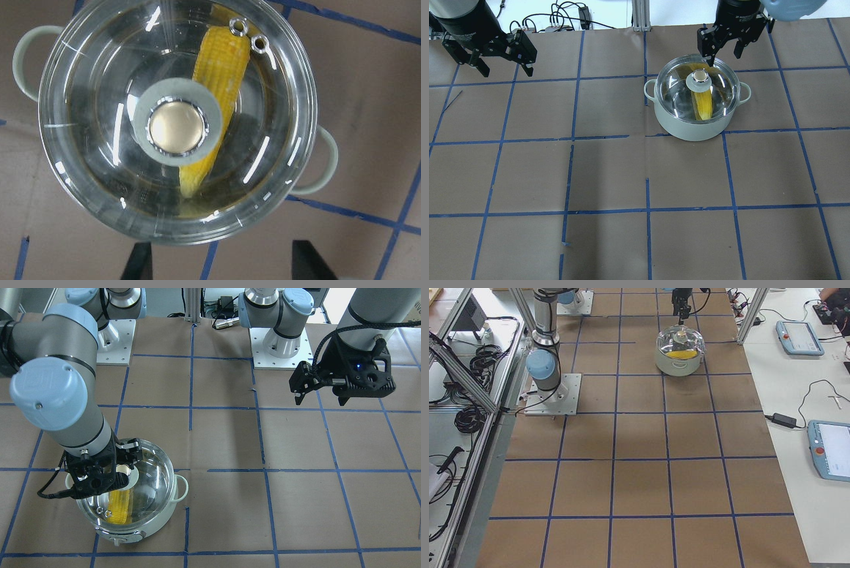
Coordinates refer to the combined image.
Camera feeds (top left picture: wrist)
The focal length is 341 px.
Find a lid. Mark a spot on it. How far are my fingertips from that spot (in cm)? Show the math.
Where the fingertips would meet: pixel (221, 256), depth: about 16.0 cm
Lid: pixel (91, 97), depth: about 33.8 cm
Ahead = object depth - fingertip depth = 33.8 - 16.0 = 17.8 cm
Right of the fingertips: about -11.5 cm
Down from the fingertips: about -9.4 cm
Distance = sqrt(ahead^2 + right^2 + down^2) = sqrt(17.8^2 + (-11.5)^2 + (-9.4)^2) = 23.2 cm
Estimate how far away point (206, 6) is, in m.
0.31
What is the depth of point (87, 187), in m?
0.32
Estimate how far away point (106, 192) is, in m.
0.33
